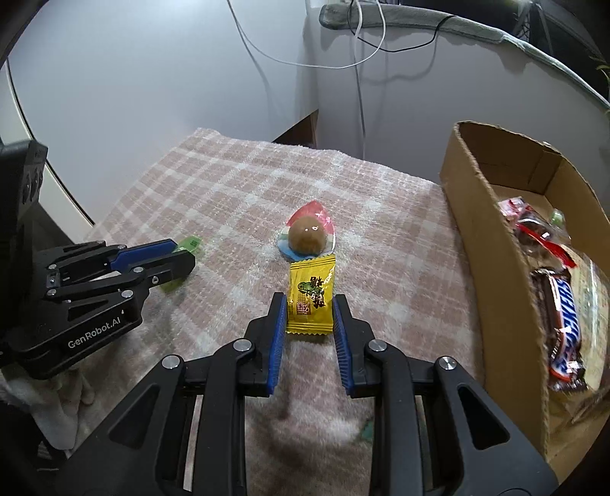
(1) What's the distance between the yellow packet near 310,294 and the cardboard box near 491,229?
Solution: about 106 mm
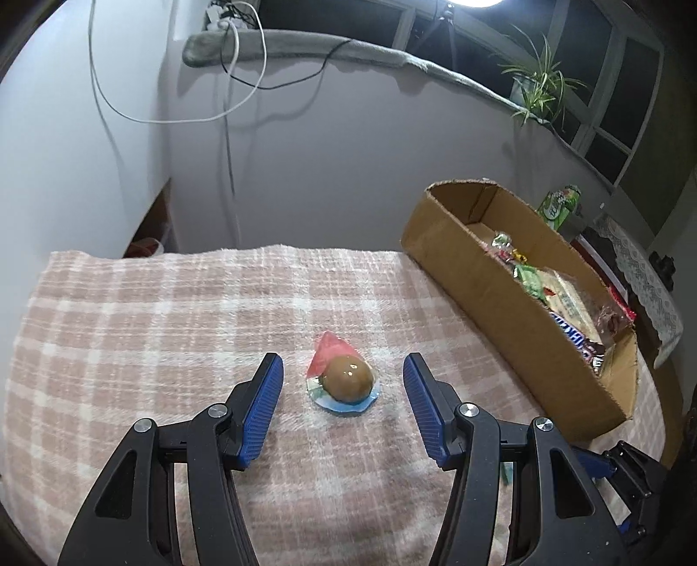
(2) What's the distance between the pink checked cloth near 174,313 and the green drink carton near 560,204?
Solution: about 1002 mm
